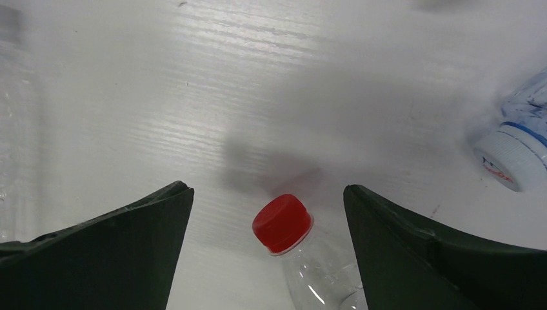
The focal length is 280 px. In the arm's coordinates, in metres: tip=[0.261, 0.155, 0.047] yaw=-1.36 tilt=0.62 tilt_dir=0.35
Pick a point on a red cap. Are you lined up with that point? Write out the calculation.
Red cap: at (282, 223)
Spot straight below the gripper: (273, 166)
Error right in the image: about 0.008 m
Error up in the image: about -0.018 m
Image right, in the arm's axes = (cos(yaw), sin(yaw)) = (cos(-1.36), sin(-1.36)) = (0.209, -0.978)
Image up, in the arm's axes = (-sin(yaw), cos(yaw)) = (0.978, 0.209)
Move = error right * image right + error up * image up = 0.008 * (0.209, -0.978) + (-0.018) * (0.978, 0.209) = (-0.016, -0.012) m
Target = tip + move = (0.261, 0.155) + (-0.016, -0.012) = (0.245, 0.143) m
Length of the move = sqrt((-0.016)^2 + (-0.012)^2) = 0.02000 m
Lined up (within 0.02 m)? 0.02000 >= 0.02, so no
